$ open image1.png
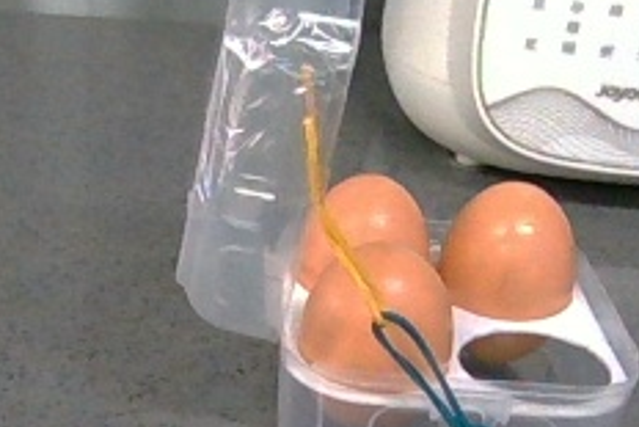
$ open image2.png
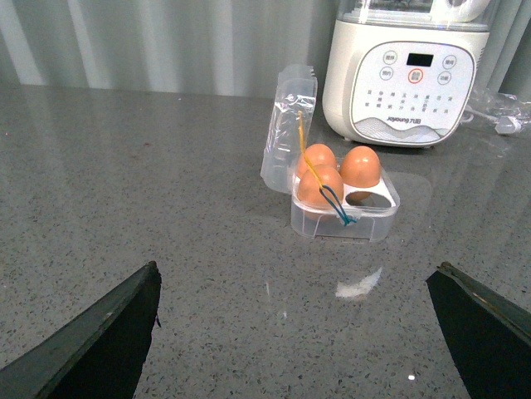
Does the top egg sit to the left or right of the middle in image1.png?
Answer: Right
